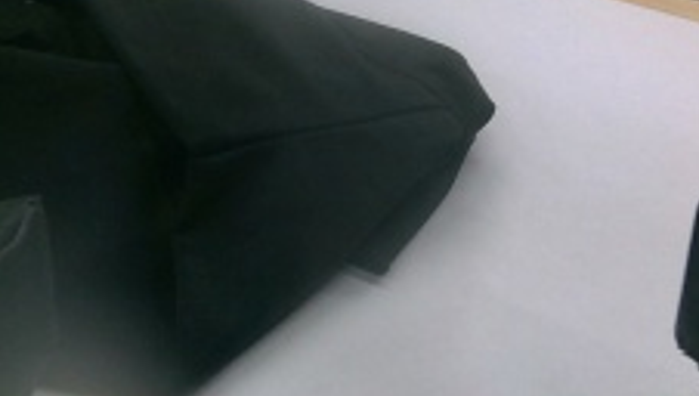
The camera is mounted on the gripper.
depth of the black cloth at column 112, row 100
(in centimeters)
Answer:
16.7 centimetres
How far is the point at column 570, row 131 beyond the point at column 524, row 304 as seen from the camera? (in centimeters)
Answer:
7.8 centimetres
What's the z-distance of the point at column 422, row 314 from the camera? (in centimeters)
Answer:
19.2 centimetres
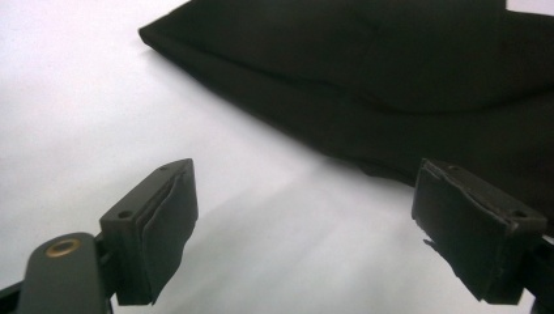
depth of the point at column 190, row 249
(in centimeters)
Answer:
11.8 centimetres
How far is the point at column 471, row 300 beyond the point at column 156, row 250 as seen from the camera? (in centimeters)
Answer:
5.6 centimetres
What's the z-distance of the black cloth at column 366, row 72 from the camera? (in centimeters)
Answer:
17.5 centimetres
